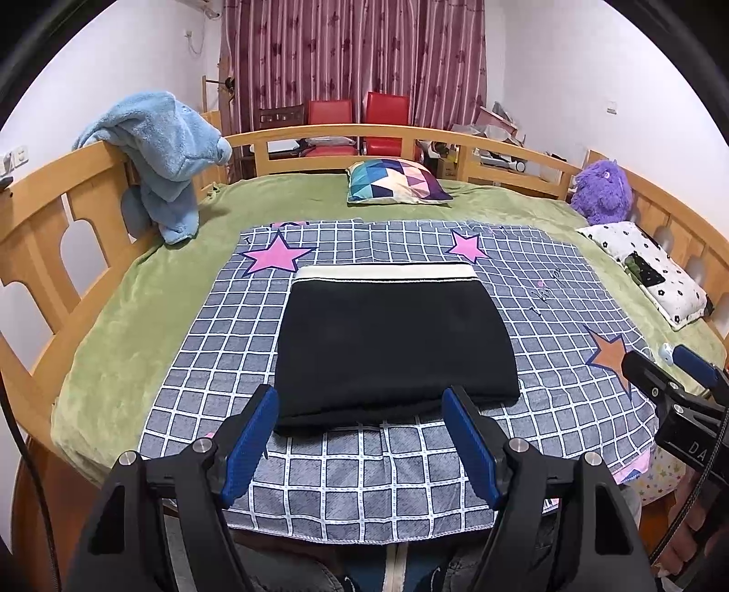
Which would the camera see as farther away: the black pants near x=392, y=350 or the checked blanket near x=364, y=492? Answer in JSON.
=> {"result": "black pants"}
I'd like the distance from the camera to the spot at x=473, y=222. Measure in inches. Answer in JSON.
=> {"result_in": 31.3}
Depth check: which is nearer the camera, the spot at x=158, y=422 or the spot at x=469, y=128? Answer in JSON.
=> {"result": "spot at x=158, y=422"}
